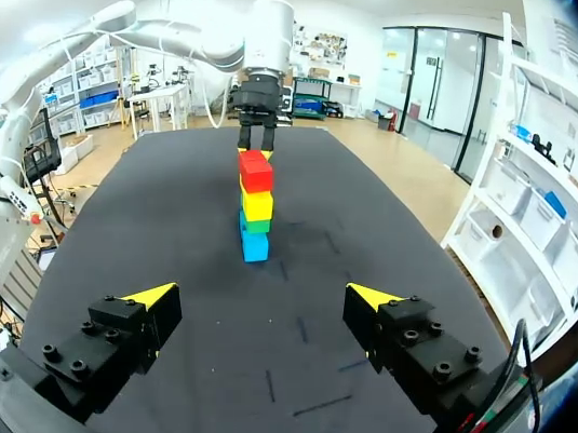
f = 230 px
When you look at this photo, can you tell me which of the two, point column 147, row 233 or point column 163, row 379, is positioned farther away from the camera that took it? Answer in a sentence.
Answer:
It would be point column 147, row 233.
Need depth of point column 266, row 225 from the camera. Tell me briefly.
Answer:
Depth: 28.6cm.
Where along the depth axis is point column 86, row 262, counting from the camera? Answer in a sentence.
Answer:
Its depth is about 23.6cm.
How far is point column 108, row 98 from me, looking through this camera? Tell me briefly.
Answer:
Approximately 276.4cm.
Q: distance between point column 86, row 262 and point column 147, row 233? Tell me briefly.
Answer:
Best guess: 11.5cm.
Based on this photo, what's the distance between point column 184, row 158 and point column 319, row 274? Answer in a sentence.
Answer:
The distance is about 44.1cm.
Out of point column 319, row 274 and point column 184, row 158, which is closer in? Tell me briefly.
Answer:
Point column 319, row 274, by the look of it.
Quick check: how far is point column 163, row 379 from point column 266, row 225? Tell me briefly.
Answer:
~21.9cm
